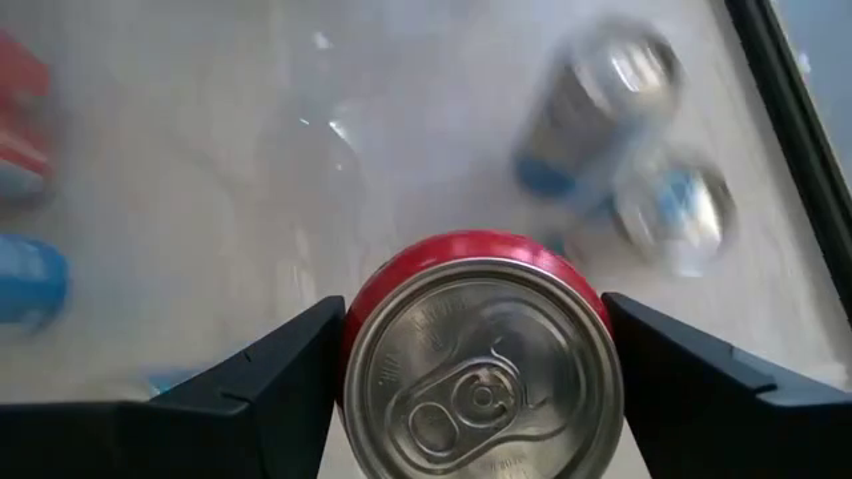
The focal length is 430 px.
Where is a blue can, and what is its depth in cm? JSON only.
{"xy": [33, 265], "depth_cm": 25.5}
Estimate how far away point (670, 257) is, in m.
0.183
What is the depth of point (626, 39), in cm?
20.8
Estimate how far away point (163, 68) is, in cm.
33.2
